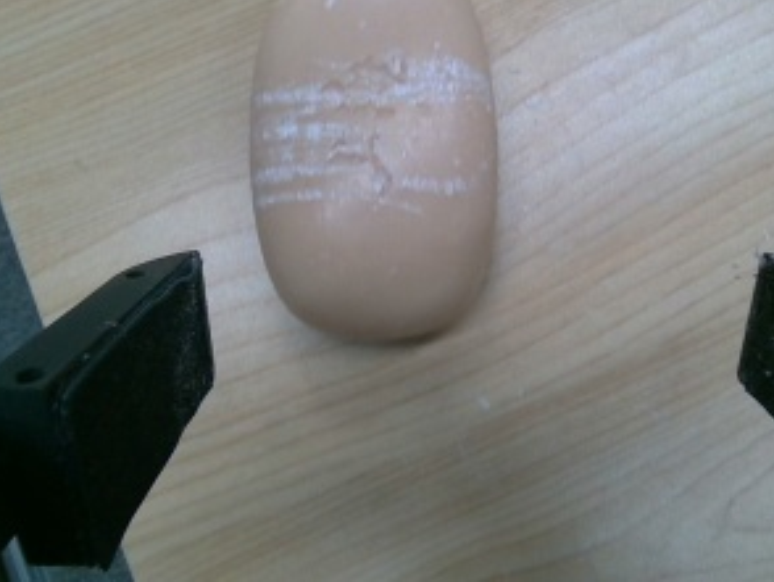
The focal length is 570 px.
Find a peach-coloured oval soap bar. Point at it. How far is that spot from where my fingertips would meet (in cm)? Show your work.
Where the fingertips would meet: at (467, 276), depth ≈ 11.2 cm
Peach-coloured oval soap bar: at (375, 130), depth ≈ 12.5 cm
Ahead = object depth - fingertip depth = 12.5 - 11.2 = 1.3 cm
Right of the fingertips ≈ -1.9 cm
Down from the fingertips ≈ -3.2 cm
Total distance = √(ahead² + right² + down²) = √(1.3² + (-1.9)² + (-3.2)²) = 3.9 cm
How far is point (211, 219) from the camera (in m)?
0.154
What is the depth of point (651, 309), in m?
0.144
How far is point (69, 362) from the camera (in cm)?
6.3
